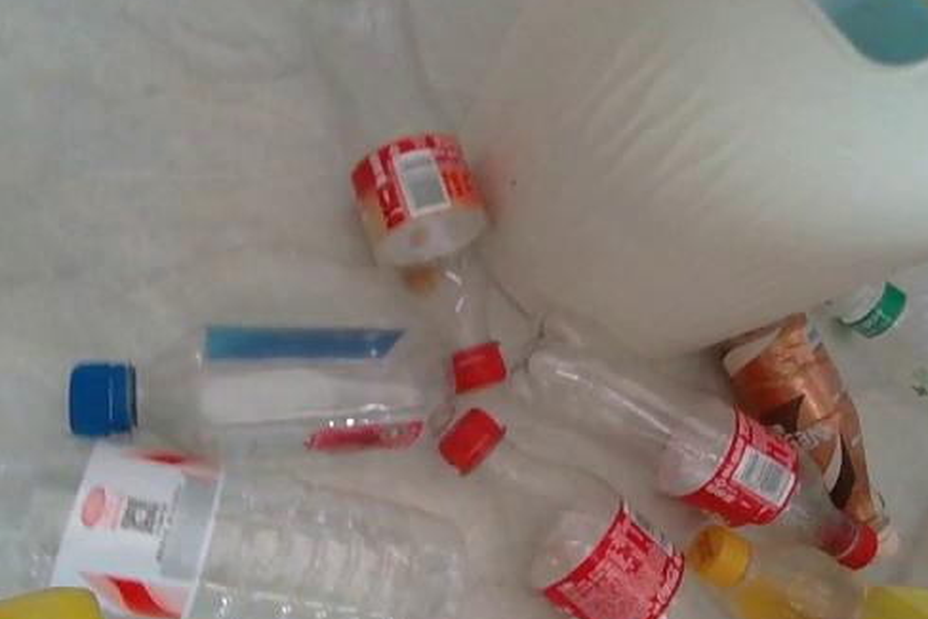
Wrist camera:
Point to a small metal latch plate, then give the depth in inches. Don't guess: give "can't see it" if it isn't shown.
can't see it
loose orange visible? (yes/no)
No.
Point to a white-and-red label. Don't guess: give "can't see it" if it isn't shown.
(202, 543)
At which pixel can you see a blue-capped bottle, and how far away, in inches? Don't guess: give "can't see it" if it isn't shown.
(260, 389), 12.7 inches
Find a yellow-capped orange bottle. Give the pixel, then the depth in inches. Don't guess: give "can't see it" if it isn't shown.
(782, 600), 15.6 inches
